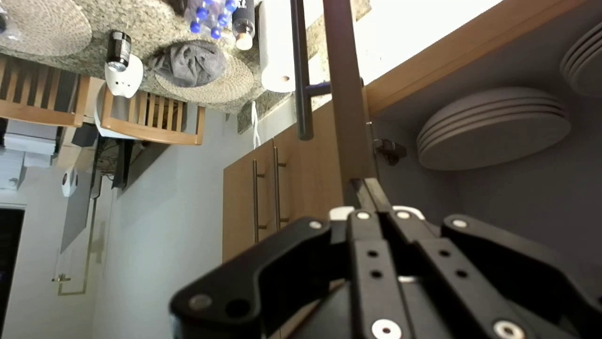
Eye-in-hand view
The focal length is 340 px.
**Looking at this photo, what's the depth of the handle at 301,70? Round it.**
25 cm

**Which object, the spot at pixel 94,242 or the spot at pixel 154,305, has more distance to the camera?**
The spot at pixel 94,242

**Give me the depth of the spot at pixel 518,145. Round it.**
60 cm

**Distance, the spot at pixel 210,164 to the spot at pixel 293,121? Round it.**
77 cm

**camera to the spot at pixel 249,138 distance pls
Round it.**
158 cm

